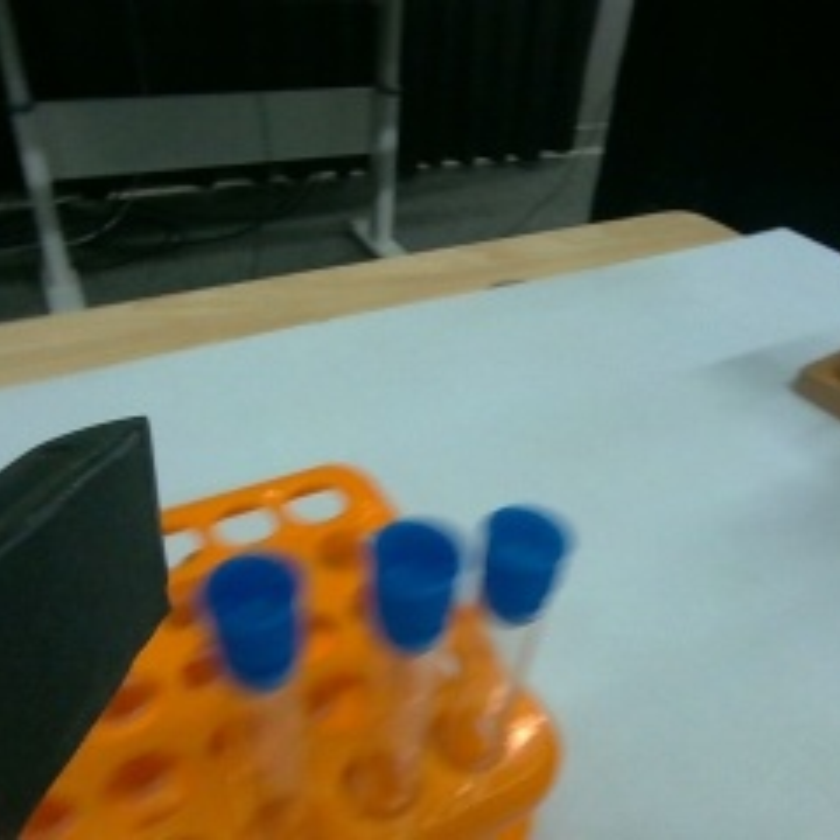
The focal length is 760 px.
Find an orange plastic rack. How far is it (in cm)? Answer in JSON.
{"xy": [152, 782], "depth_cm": 16.7}
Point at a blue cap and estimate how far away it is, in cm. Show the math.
Location: (246, 593)
Edges: (248, 558), (248, 684)
Span in pixels = 684 − 558 = 126 px
Real span ≈ 2.0 cm
Depth = focal length × real span / span in pixels = 760 × 2.0 / 126 = 12.1 cm
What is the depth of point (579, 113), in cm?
257.4
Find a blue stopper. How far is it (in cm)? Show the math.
Location: (414, 558)
Edges: (414, 523), (414, 652)
Span in pixels = 652 − 523 = 129 px
Real span ≈ 2.2 cm
Depth = focal length × real span / span in pixels = 760 × 2.2 / 129 = 13.0 cm
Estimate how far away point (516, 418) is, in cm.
36.4
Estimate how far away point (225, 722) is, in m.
0.18
